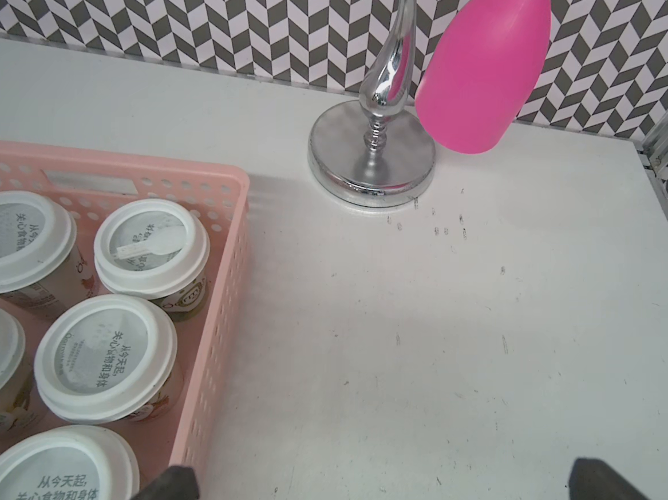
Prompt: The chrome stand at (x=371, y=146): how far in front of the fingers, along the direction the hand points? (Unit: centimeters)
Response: Around 37.2 cm.

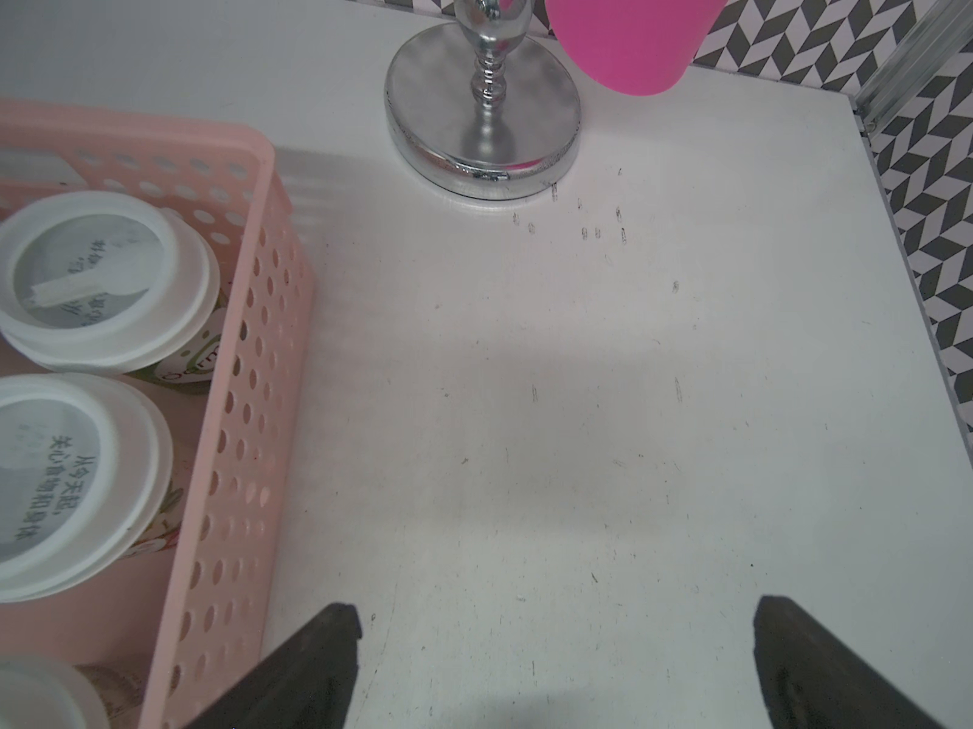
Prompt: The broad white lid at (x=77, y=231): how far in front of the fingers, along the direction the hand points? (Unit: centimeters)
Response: Around 11.1 cm.

